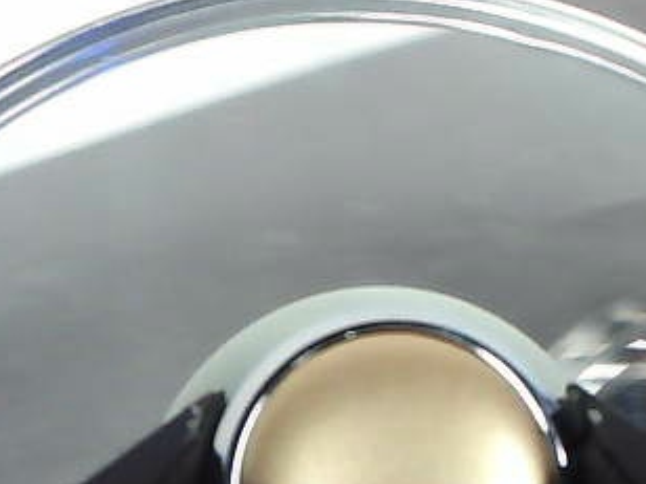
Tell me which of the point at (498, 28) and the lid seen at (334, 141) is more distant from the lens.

lid seen at (334, 141)

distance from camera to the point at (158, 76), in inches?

32.3

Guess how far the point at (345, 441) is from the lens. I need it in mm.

110

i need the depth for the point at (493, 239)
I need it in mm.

646

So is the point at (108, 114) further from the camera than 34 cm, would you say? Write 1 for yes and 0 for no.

1

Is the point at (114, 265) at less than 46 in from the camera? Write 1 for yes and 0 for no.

1

